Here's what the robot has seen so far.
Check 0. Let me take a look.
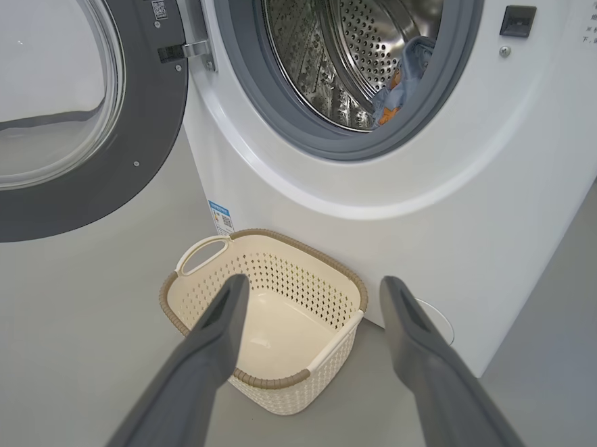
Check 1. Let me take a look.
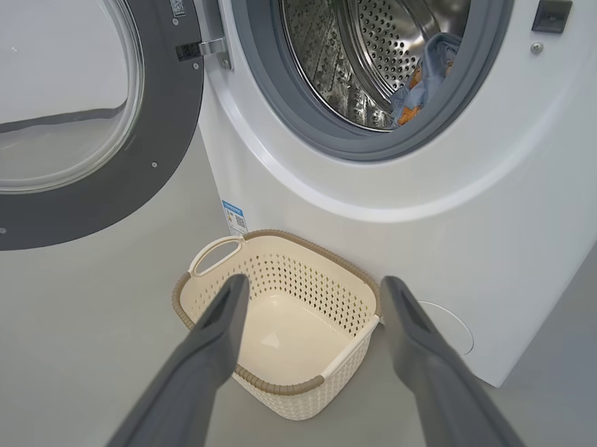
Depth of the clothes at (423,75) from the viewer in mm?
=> It's 424 mm away.
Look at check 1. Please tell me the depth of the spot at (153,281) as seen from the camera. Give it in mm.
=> 688 mm or so.
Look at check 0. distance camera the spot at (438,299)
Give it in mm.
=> The camera is 421 mm from the spot at (438,299).
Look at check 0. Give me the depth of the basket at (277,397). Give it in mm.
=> Close to 376 mm.
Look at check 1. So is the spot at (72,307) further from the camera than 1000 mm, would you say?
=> no
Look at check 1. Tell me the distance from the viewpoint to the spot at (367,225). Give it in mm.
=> Its depth is about 437 mm.
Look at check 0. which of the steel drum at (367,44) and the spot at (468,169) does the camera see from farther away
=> The steel drum at (367,44) is more distant.
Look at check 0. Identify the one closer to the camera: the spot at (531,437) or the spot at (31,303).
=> The spot at (531,437) is nearer.
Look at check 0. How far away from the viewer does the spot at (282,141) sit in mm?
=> I'd estimate 474 mm.
